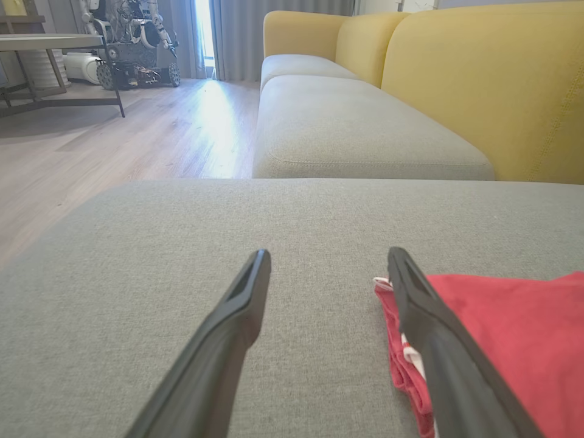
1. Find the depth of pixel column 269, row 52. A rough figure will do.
about 106 in
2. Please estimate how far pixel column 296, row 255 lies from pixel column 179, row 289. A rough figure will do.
about 4 in
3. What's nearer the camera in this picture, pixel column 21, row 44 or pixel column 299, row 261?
pixel column 299, row 261
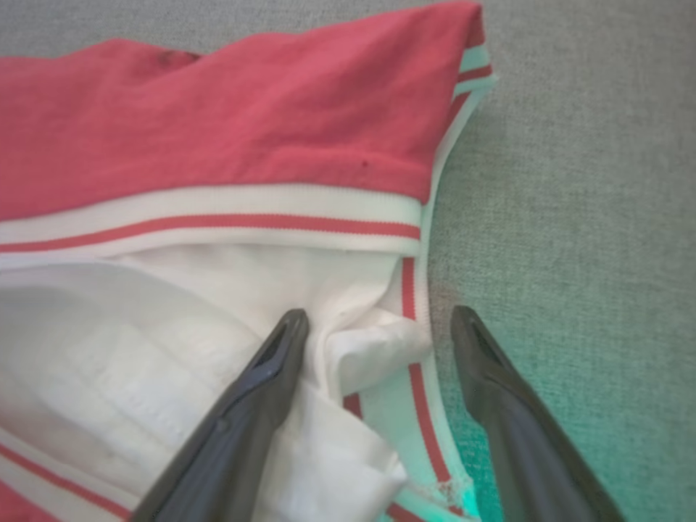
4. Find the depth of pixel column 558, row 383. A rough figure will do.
about 4 in
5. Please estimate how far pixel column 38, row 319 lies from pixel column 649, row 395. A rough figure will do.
about 7 in
